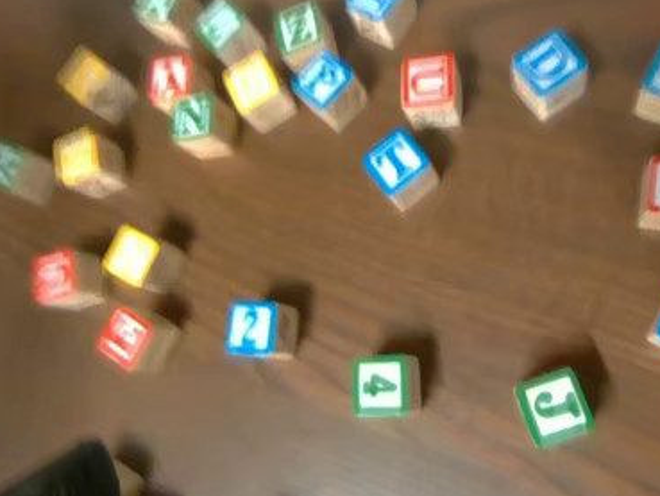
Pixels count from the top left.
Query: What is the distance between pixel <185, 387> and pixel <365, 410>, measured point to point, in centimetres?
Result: 13.2 centimetres
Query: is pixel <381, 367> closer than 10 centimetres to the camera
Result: Nope
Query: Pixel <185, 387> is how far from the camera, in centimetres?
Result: 37.8 centimetres
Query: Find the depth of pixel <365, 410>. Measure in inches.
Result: 12.0 inches
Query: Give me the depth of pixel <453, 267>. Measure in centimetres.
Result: 33.0 centimetres
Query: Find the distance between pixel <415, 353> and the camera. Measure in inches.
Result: 12.9 inches
